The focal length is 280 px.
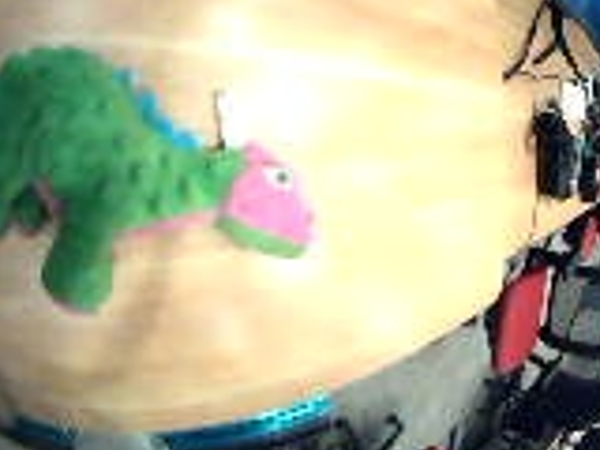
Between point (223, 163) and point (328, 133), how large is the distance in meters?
0.106

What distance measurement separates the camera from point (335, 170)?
0.251 m

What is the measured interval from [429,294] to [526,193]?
0.366m

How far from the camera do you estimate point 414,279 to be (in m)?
0.316

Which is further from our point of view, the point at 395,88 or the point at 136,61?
the point at 395,88

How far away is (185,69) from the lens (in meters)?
0.188

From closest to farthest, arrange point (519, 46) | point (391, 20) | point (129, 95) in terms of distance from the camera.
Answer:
point (129, 95) → point (391, 20) → point (519, 46)

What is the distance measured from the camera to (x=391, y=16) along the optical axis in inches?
9.10

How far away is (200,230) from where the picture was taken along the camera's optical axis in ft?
0.730

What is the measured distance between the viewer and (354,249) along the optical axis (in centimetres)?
27.6

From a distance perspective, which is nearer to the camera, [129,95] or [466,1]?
[129,95]

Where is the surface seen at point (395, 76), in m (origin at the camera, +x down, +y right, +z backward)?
(-0.148, 0.094, -0.250)

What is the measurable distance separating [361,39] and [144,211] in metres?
0.233

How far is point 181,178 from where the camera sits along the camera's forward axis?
16.4cm

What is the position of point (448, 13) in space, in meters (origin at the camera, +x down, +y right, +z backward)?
(-0.264, 0.181, -0.255)

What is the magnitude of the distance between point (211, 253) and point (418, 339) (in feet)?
0.871

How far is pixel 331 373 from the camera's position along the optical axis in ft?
0.980

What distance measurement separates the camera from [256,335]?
25.9 cm

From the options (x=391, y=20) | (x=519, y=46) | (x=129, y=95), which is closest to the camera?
(x=129, y=95)

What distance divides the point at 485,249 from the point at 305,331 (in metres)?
0.278

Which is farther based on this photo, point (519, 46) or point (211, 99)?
point (519, 46)

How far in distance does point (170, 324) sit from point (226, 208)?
0.409 ft

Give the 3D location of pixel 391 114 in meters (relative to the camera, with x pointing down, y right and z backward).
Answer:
(-0.108, 0.090, -0.259)
